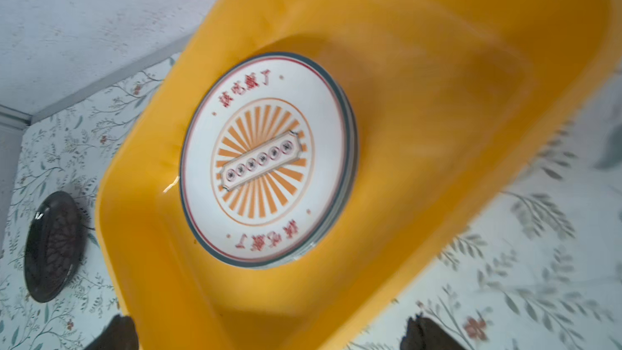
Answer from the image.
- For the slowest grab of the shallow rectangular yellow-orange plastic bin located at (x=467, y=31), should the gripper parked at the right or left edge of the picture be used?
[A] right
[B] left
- [B] left
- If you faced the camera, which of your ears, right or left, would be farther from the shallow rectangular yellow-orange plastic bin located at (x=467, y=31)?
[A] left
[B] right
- [B] right
